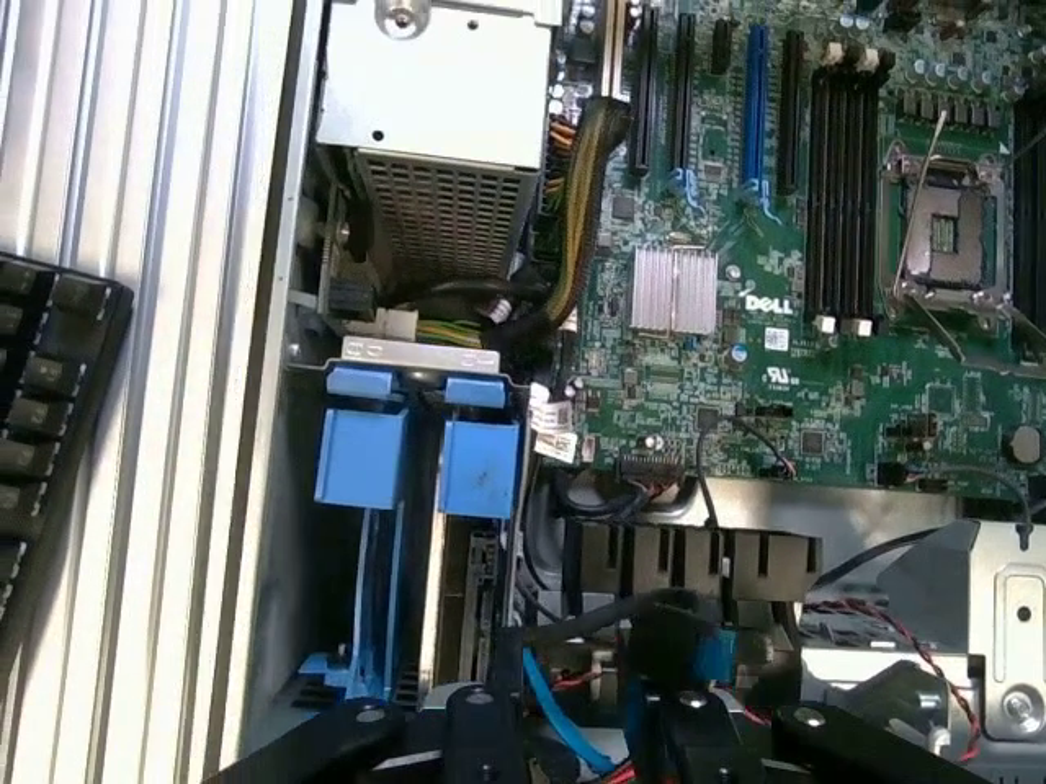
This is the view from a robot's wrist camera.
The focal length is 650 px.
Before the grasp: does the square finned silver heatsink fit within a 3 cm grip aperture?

no

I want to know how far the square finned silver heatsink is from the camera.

around 32.1 cm

